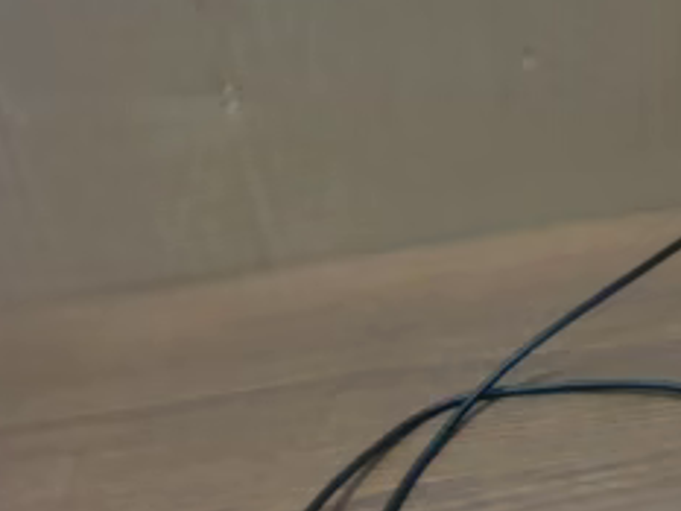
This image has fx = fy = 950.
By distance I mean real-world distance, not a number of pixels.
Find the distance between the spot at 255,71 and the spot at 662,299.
290 mm
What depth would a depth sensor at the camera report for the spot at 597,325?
495 mm
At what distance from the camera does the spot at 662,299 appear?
501 mm
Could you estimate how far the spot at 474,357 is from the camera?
495 mm
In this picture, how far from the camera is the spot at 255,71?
617 mm
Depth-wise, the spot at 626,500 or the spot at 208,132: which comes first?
the spot at 626,500
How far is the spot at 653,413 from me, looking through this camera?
414 mm
